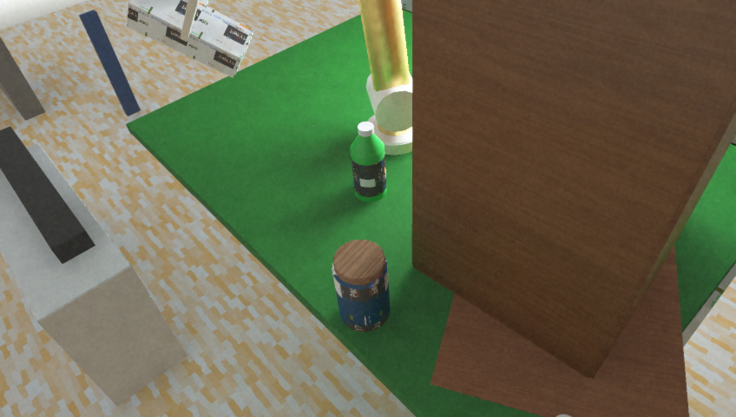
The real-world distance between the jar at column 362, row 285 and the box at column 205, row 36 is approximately 21 inches.
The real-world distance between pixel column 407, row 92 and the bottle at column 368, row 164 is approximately 7 inches.
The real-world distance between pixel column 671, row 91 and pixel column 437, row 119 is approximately 11 inches.
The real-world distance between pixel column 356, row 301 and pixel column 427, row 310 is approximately 6 inches.
